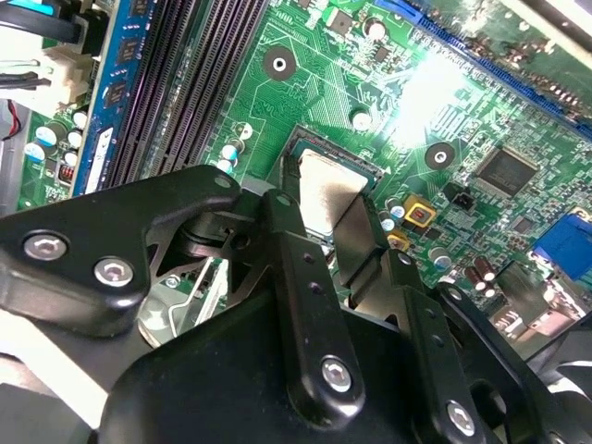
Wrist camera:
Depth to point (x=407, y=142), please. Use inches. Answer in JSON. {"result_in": 5.9}
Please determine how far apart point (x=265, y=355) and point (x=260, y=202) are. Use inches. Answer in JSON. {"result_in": 2.3}
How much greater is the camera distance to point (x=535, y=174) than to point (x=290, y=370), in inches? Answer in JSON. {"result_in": 3.6}
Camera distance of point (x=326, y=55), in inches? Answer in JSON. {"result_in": 5.3}
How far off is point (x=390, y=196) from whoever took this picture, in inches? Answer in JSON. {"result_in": 6.4}
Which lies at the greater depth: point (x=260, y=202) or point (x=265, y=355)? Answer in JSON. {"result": "point (x=260, y=202)"}
